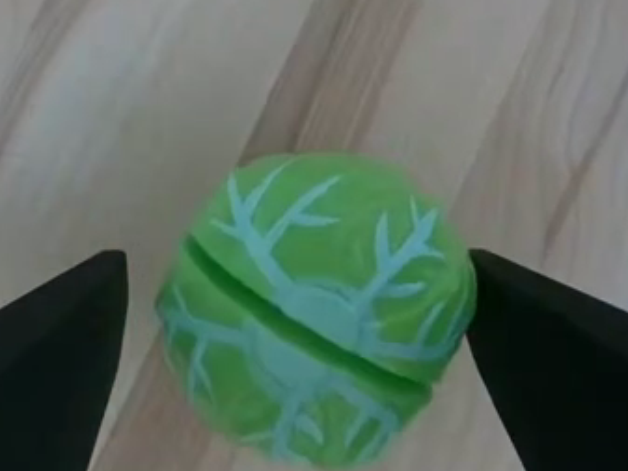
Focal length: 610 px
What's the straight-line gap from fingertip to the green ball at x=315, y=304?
0.9 in.

